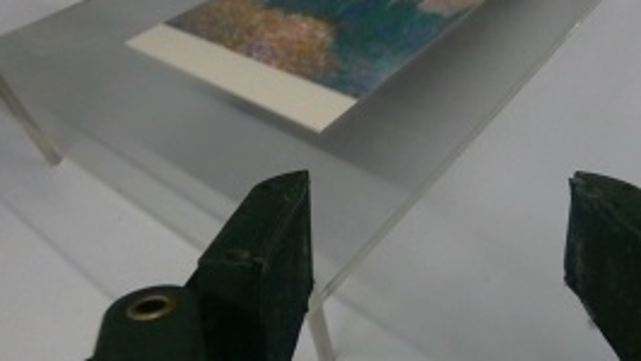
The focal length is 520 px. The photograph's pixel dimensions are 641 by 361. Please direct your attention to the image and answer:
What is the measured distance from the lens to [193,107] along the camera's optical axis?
1.047 feet

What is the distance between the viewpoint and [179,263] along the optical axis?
250 mm

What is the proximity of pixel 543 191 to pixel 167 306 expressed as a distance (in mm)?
187

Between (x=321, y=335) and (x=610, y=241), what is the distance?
0.126m

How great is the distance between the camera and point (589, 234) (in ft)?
0.280

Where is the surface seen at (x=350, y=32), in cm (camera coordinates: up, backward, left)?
(6.8, -24.2, -1.5)

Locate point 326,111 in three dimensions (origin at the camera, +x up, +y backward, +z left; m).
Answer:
(0.026, -0.201, -0.003)

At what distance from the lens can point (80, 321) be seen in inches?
9.68

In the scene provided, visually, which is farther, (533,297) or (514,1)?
(514,1)

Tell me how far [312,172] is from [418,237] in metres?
0.067

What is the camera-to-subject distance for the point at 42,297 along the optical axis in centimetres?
26.1

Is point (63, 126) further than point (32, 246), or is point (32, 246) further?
point (63, 126)

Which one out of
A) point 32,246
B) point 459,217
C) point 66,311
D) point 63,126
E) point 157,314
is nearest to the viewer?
point 157,314

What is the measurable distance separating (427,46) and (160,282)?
0.161m

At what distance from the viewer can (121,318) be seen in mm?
69

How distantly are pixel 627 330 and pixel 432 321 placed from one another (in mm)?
126

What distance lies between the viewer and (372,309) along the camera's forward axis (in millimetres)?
208

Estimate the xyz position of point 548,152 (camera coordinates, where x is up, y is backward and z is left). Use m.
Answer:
(0.013, -0.228, -0.104)

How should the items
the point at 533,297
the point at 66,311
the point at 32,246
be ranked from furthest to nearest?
the point at 32,246 > the point at 66,311 > the point at 533,297

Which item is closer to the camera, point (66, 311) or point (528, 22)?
point (66, 311)

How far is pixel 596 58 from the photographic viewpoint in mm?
253

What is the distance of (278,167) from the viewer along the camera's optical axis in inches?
10.62

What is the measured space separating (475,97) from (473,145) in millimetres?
33
